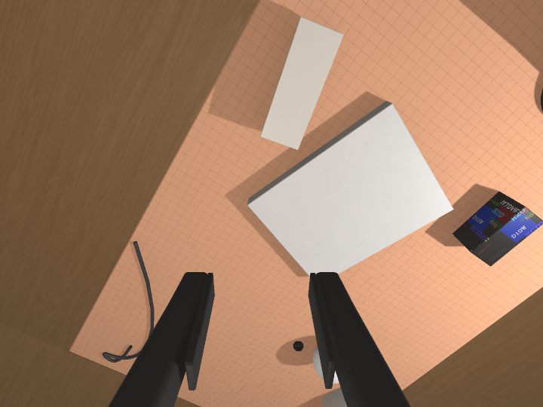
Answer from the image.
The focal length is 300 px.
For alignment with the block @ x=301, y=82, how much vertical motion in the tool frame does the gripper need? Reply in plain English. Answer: Go 5.8 centimetres up.
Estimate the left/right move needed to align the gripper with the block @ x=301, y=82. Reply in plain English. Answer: 4.1 centimetres to the right, approximately.
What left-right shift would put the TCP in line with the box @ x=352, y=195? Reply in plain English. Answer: Close to 11.7 centimetres to the right.
